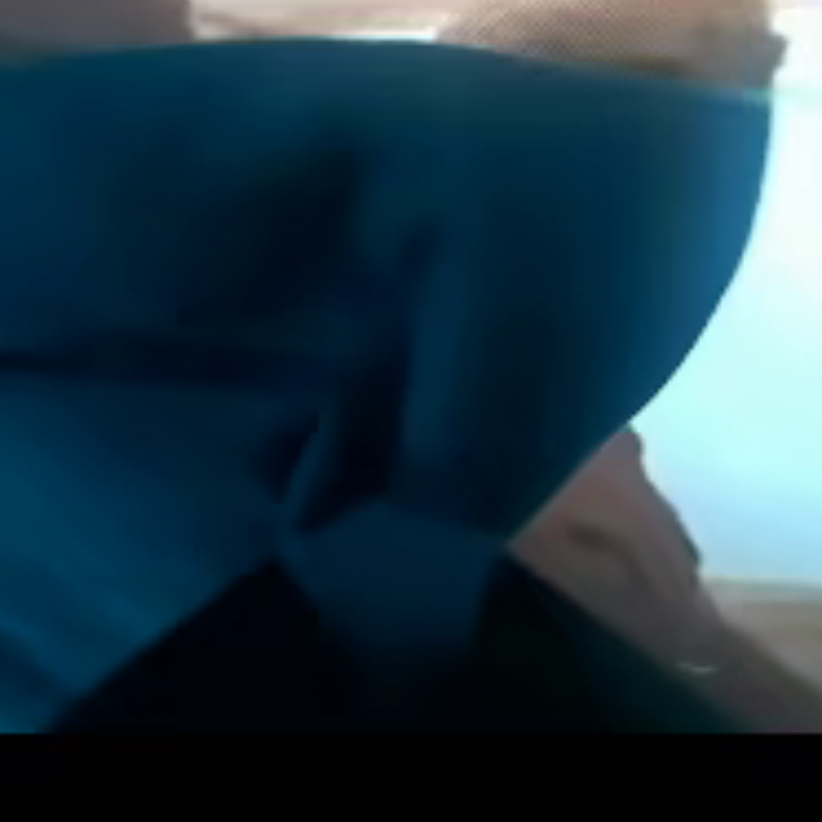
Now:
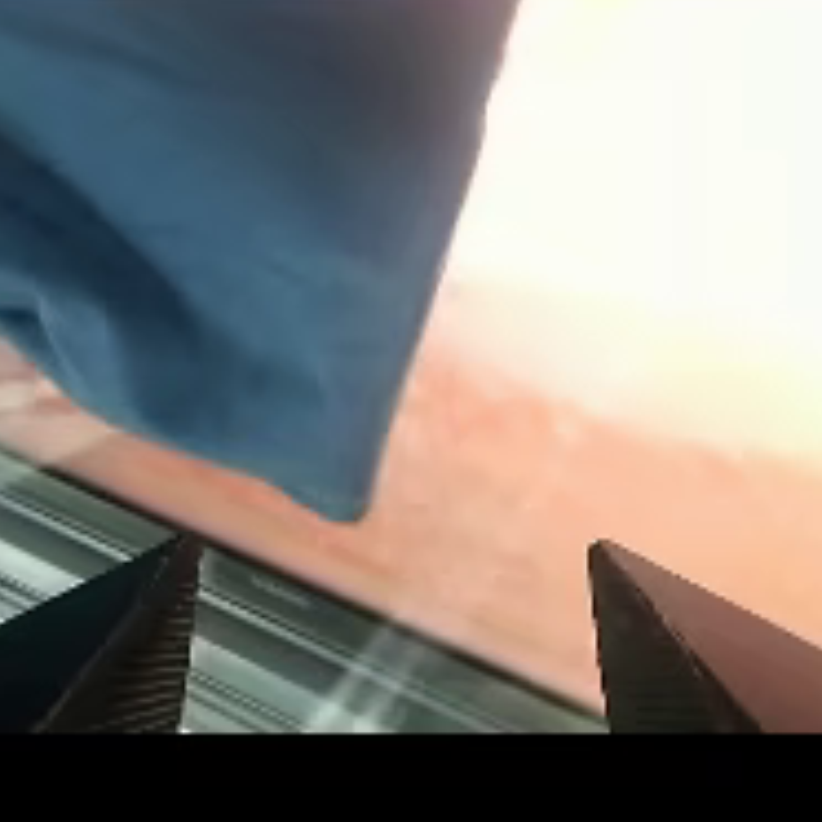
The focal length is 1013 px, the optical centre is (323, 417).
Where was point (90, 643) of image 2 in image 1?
on the gripper
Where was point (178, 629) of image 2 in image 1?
on the gripper
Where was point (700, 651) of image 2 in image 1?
on the gripper
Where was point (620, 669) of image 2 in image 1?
on the gripper
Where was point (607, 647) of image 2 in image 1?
on the gripper
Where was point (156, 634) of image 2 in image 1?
on the gripper
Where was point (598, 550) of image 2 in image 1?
on the gripper
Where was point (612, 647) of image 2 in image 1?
on the gripper
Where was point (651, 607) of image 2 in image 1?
on the gripper
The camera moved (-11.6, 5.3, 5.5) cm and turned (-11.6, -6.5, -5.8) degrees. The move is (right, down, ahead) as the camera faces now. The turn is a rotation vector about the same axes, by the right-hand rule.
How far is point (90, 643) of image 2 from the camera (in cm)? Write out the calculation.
In image 1: it moves with the camera, so can't triangulate
Depth ≈ 12.0 cm
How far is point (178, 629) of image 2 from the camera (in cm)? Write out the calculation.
In image 1: it moves with the camera, so can't triangulate
Depth ≈ 15.5 cm
